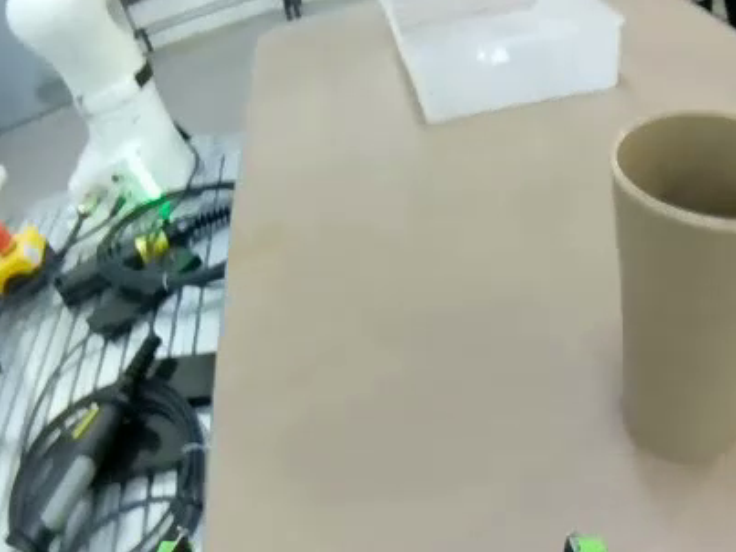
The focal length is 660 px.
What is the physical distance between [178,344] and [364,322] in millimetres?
319

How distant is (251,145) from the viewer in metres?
0.677

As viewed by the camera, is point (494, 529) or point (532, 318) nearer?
point (494, 529)

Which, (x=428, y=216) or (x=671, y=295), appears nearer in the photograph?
(x=671, y=295)

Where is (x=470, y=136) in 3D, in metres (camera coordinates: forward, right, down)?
(0.590, 0.092, -0.128)

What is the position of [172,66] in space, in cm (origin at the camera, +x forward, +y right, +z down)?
(357.4, -110.8, -121.6)

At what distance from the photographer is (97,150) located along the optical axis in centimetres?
86.7

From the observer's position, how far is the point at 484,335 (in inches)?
15.85

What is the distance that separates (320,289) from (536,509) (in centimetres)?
22.7

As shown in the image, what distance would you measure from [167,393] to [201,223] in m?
0.293

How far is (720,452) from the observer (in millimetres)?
301

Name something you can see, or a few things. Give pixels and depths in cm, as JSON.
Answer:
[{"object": "beige-brown cup", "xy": [711, 289], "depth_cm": 22.1}]

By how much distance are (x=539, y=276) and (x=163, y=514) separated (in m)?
0.366

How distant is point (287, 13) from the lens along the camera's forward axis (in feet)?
12.406

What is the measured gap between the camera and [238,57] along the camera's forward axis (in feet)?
10.973

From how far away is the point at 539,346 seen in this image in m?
0.386

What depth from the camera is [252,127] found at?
27.96 inches

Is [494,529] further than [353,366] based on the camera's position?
No
